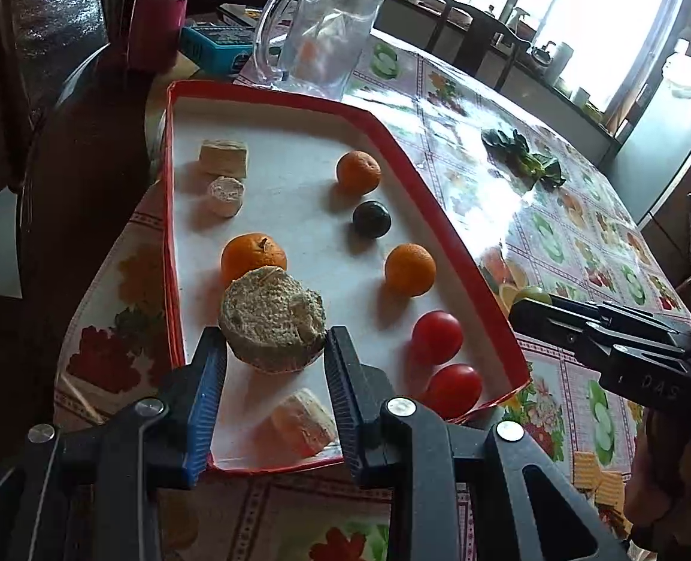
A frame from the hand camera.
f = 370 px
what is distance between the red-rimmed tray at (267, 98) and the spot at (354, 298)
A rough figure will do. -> 205 mm.
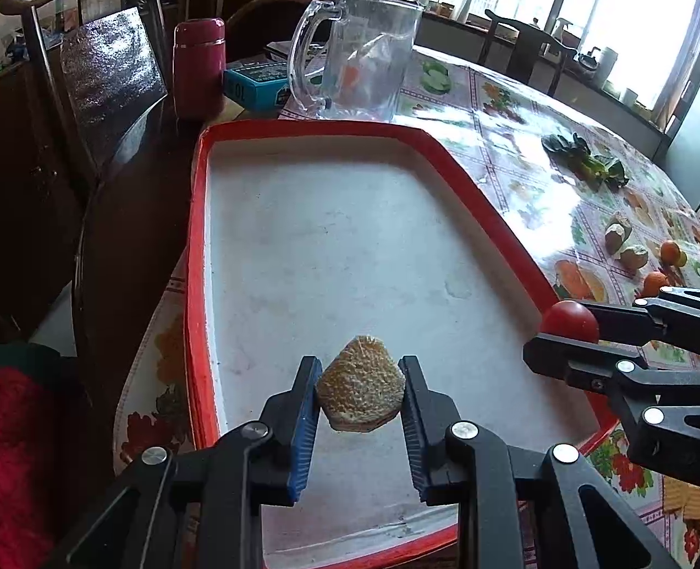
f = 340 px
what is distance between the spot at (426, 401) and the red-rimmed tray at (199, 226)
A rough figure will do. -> 156 mm.
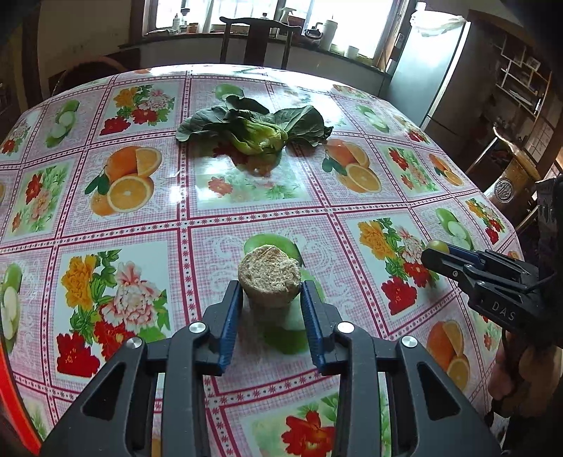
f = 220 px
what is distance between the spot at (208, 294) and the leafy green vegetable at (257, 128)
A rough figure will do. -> 154 mm.
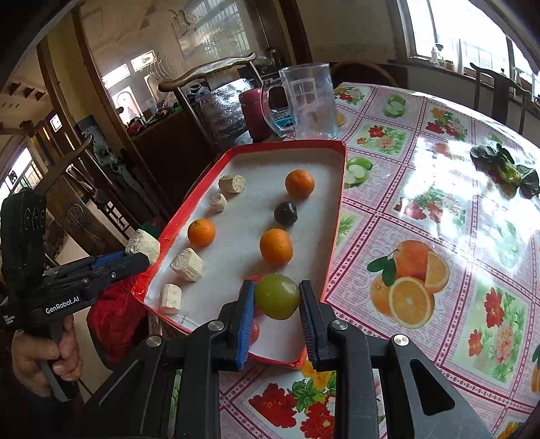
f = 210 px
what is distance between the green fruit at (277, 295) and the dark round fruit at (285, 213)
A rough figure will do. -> 130 mm.
